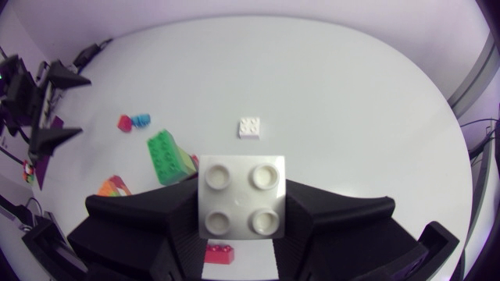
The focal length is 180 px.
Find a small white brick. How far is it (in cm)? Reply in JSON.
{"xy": [248, 122], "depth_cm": 28.9}
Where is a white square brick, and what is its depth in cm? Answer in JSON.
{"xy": [242, 188], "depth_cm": 7.3}
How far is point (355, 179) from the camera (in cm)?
23.3
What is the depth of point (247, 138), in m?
0.293
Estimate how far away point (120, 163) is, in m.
0.319
